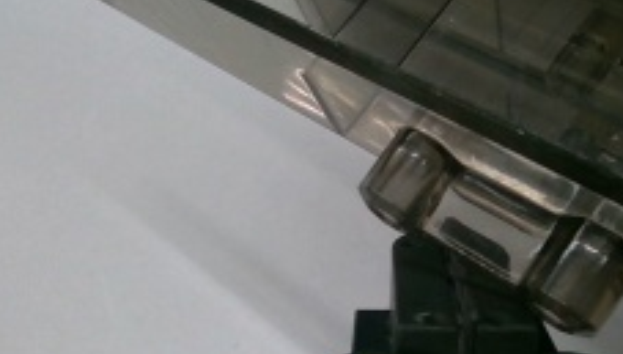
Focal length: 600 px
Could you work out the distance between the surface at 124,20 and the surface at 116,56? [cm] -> Close to 1.8 centimetres.
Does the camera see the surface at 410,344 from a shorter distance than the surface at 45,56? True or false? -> True
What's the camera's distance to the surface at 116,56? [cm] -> Approximately 25.2 centimetres.
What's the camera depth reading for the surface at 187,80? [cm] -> 23.1 centimetres, roughly.
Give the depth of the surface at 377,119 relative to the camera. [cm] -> Roughly 8.4 centimetres from the viewpoint.
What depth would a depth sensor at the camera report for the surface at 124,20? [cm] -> Depth: 26.1 centimetres.
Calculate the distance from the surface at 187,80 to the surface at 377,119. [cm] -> Just about 15.9 centimetres.
